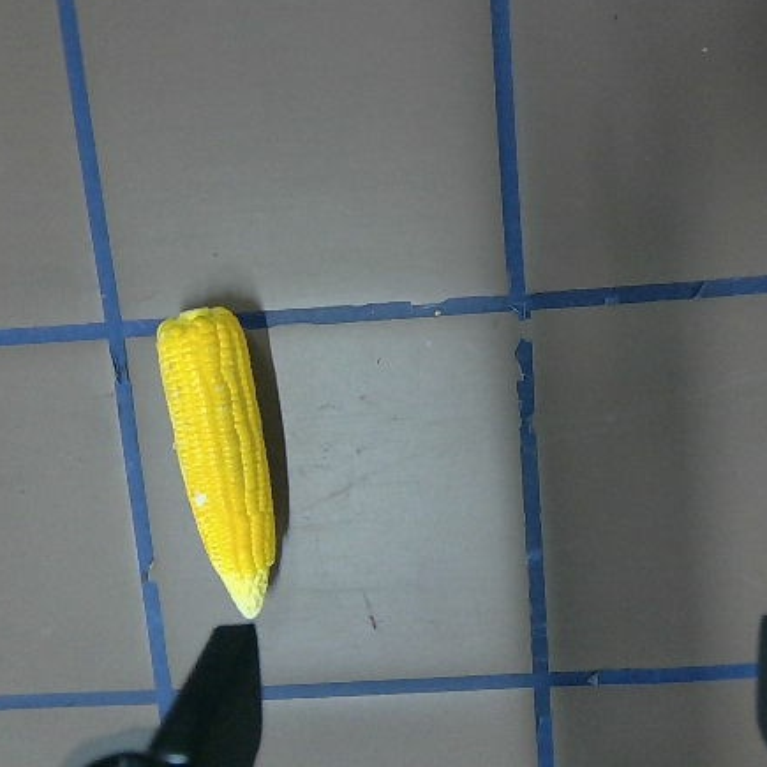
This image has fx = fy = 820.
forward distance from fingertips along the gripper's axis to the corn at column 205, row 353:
29.3 centimetres.
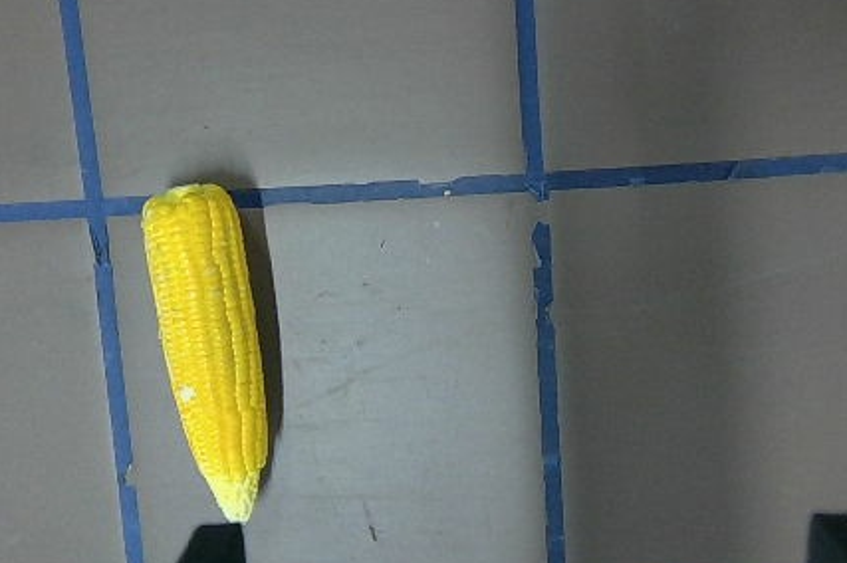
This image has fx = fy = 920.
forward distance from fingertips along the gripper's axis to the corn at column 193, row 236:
30.7 centimetres.
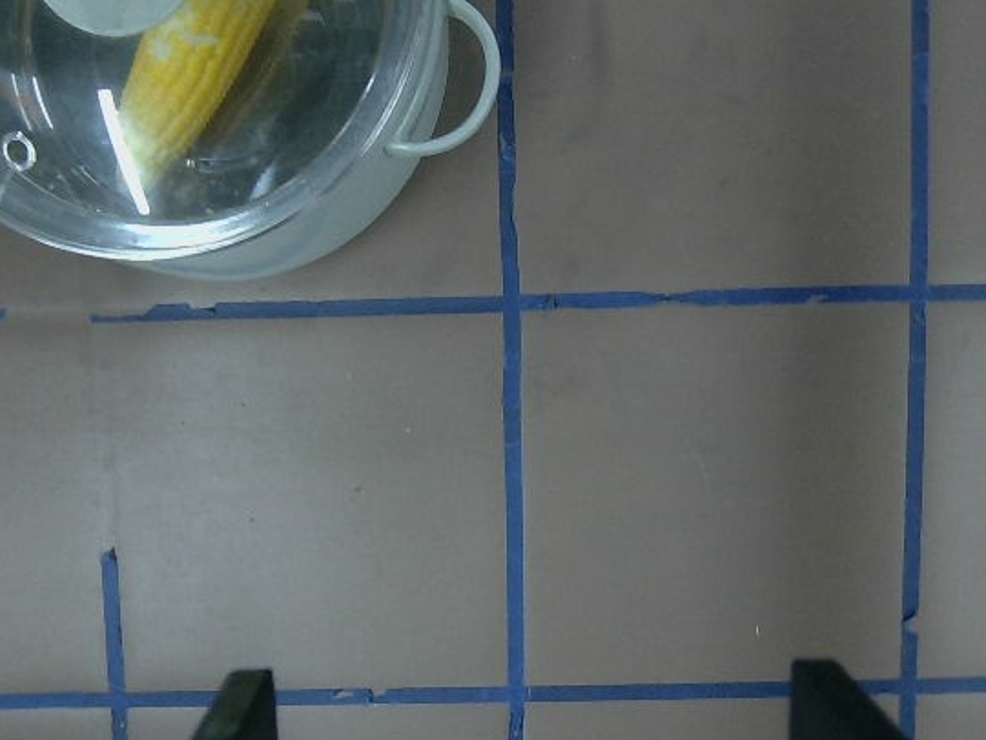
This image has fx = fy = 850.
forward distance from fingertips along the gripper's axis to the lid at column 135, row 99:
27.1 centimetres.
